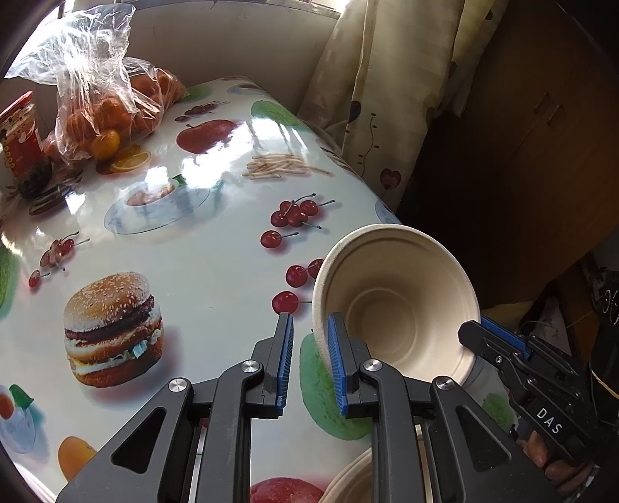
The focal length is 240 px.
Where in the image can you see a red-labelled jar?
[19,131]

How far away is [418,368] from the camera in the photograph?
15.0cm

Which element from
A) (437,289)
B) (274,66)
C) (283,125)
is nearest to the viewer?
(437,289)

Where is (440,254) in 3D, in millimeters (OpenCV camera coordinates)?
(101, -4, 161)

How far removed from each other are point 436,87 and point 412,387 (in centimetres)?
44.5

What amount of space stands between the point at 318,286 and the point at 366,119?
35.4 cm

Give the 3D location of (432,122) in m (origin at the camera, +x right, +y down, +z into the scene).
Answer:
(0.437, -0.482, 0.649)

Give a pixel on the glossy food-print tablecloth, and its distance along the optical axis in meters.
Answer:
(201, 271), 0.168 meters

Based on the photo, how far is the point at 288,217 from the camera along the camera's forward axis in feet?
0.703

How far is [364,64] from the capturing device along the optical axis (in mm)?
286

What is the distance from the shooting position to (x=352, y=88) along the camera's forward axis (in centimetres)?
45.0

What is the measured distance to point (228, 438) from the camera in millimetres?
47

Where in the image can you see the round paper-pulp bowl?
(399,310)

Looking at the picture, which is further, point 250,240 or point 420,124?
point 420,124

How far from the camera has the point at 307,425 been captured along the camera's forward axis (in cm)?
13.1

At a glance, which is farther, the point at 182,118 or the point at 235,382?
the point at 182,118

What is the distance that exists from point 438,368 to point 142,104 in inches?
16.15

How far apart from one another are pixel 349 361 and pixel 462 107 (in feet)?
2.865

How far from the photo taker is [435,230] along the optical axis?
30.44 inches

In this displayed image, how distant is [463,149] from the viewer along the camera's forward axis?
0.605m
